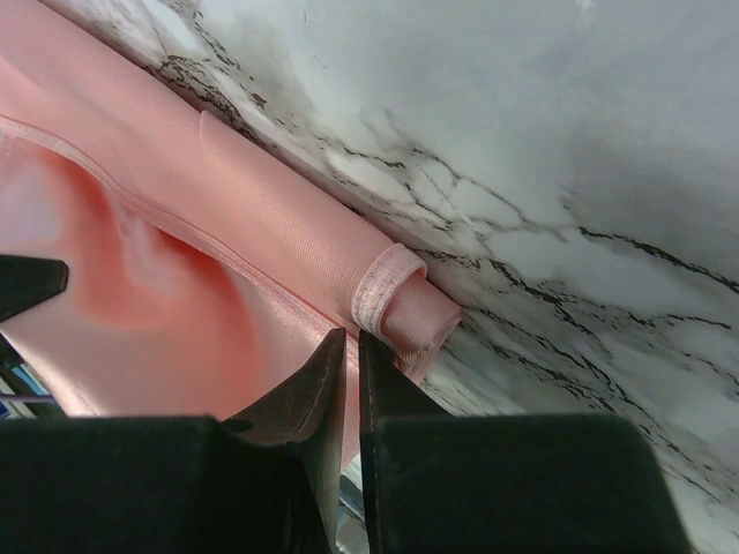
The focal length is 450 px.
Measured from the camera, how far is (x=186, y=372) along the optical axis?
0.526 ft

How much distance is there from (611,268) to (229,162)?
0.096m

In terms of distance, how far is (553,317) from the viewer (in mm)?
92

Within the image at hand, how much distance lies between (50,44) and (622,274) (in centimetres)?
17.8

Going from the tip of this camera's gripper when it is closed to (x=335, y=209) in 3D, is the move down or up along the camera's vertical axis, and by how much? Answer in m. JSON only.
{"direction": "up", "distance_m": 0.037}

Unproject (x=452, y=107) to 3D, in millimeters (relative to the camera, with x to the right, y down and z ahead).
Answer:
(13, -29, 76)

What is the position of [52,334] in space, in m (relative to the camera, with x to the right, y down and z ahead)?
(-0.103, 0.018, 0.145)

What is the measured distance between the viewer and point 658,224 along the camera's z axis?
0.066m

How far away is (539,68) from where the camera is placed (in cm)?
6.3

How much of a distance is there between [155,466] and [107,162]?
6.48 inches

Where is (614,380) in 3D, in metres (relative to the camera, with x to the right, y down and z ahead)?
(0.050, 0.021, 0.092)

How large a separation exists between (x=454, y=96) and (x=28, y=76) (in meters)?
0.164

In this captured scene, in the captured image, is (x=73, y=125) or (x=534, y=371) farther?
(x=73, y=125)

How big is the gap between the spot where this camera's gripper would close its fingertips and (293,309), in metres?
0.026

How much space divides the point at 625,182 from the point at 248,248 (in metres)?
0.115

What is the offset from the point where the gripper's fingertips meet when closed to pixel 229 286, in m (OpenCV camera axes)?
(-0.049, -0.017, 0.024)

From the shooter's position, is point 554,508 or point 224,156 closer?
point 554,508

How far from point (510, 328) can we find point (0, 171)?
0.211 m

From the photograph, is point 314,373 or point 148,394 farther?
point 148,394

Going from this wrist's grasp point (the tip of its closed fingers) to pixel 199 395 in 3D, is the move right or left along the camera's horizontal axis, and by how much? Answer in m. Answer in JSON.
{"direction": "left", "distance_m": 0.055}

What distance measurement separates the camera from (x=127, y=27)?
0.131 meters

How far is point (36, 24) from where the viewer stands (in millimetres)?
146

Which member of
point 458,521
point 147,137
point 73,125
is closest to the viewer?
point 458,521

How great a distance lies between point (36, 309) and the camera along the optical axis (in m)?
0.146

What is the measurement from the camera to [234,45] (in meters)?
0.103

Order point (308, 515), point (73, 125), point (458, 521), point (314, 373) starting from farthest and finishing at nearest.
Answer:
point (73, 125), point (314, 373), point (308, 515), point (458, 521)

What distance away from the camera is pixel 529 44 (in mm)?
61
